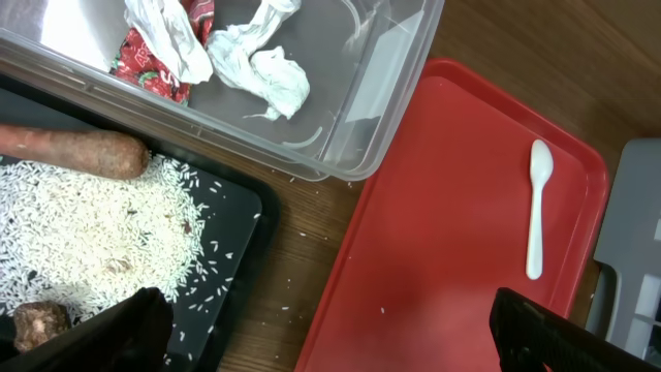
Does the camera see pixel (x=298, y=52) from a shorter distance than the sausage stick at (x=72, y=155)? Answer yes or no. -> No
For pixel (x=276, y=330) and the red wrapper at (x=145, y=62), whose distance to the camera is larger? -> pixel (x=276, y=330)
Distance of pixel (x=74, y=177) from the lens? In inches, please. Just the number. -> 9.6
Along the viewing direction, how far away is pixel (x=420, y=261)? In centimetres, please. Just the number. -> 33.9
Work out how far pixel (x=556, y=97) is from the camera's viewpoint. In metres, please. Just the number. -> 0.390
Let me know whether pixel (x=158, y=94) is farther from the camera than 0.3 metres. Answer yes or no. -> No
